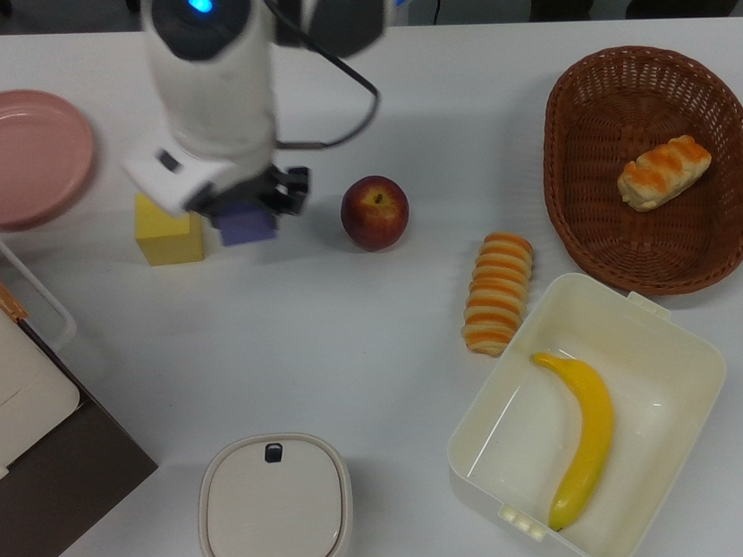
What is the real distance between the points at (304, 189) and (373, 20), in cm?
20.4
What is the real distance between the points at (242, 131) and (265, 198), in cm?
18.5
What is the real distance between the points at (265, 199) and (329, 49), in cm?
19.5
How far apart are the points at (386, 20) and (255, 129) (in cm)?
13.3
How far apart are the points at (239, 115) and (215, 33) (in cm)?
7.4
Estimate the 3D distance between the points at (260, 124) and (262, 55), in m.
0.08
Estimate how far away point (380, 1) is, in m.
0.60
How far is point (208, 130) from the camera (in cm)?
59.4
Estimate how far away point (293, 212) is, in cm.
81.1
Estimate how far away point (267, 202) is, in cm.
78.9
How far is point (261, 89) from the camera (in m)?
0.58
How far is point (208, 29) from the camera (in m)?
0.52
